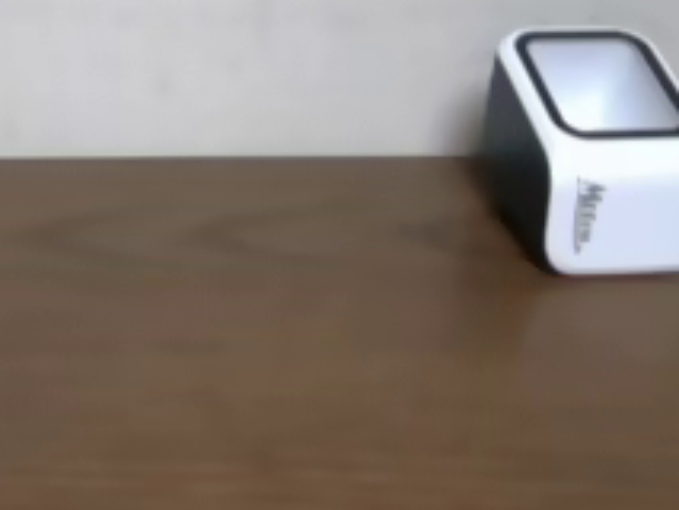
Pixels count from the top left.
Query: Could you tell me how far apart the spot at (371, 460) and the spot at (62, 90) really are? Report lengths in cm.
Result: roughly 31.2 cm
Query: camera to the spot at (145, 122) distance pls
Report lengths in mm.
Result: roughly 603 mm
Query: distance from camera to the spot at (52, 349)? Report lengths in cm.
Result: roughly 41.8 cm
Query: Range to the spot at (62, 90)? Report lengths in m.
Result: roughly 0.581 m
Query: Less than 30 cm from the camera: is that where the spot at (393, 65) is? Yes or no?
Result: no
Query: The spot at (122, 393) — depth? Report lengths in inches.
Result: roughly 15.6 in
